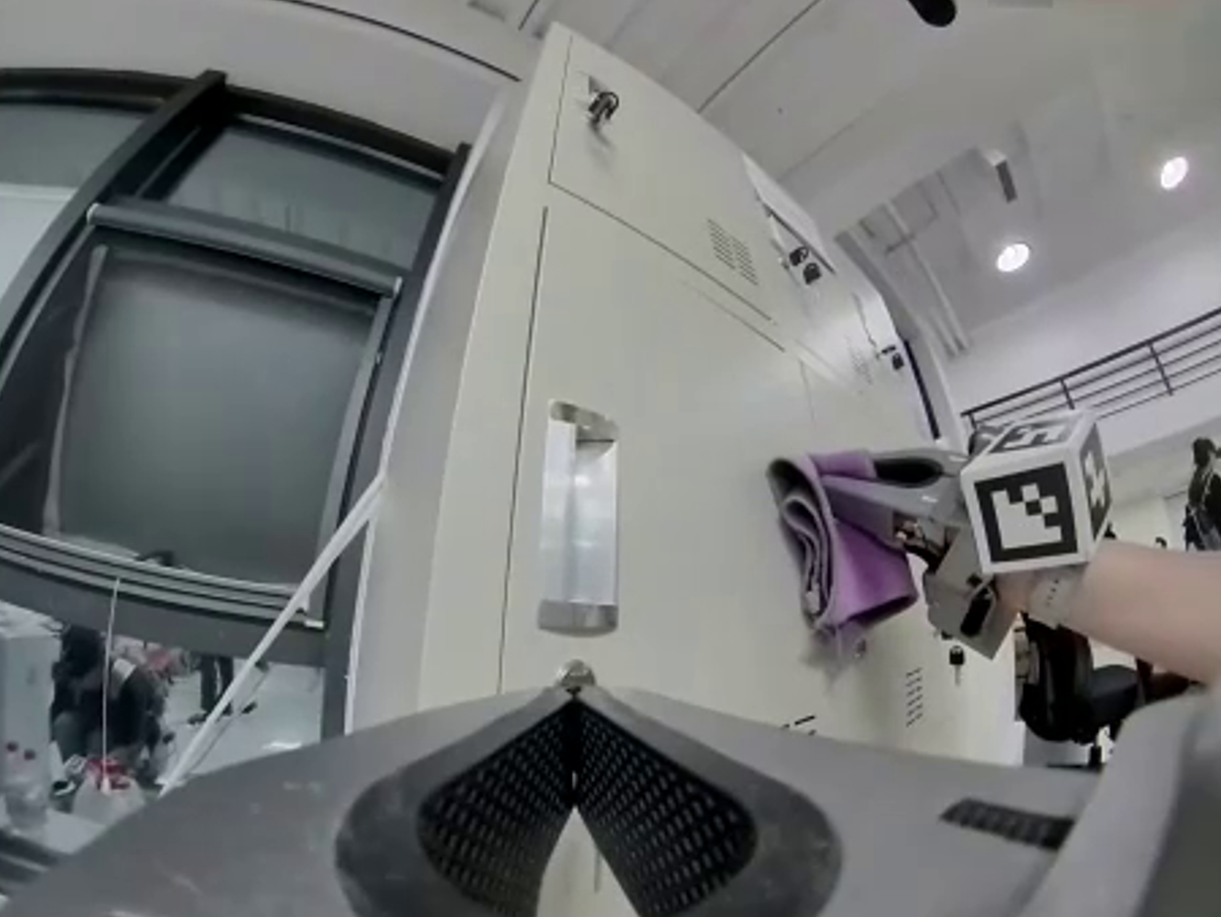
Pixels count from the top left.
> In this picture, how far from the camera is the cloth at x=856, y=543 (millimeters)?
I'd estimate 272 mm.
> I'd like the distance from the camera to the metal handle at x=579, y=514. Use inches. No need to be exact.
Estimated at 8 in.
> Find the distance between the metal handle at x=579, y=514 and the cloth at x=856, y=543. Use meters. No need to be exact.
Somewhere around 0.23 m.
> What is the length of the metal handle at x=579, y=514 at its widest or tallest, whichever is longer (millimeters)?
Roughly 111 mm at its longest.
